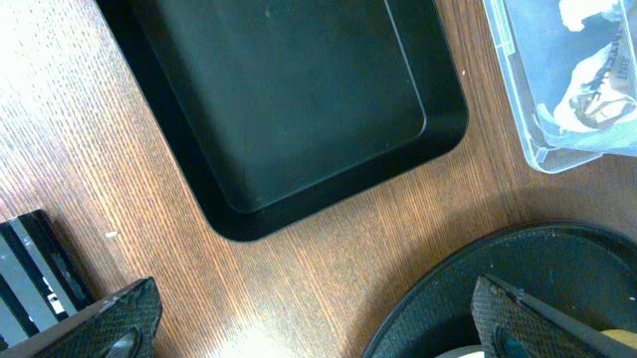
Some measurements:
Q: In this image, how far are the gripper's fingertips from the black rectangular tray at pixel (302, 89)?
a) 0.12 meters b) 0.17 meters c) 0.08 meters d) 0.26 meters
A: b)
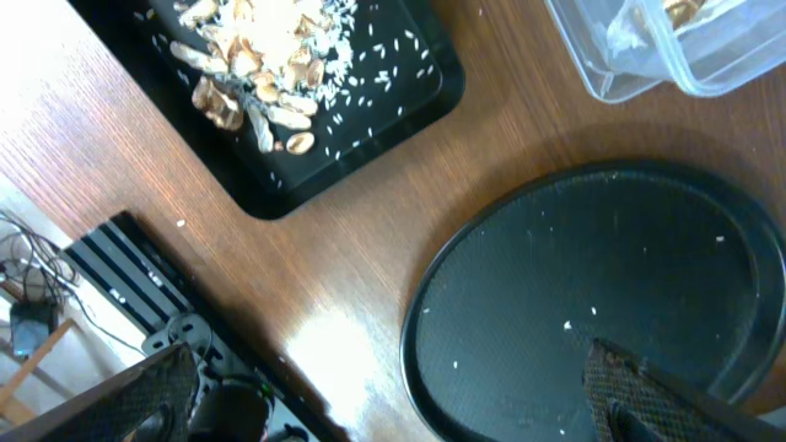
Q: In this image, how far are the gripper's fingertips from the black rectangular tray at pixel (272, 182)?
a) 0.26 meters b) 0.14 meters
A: a)
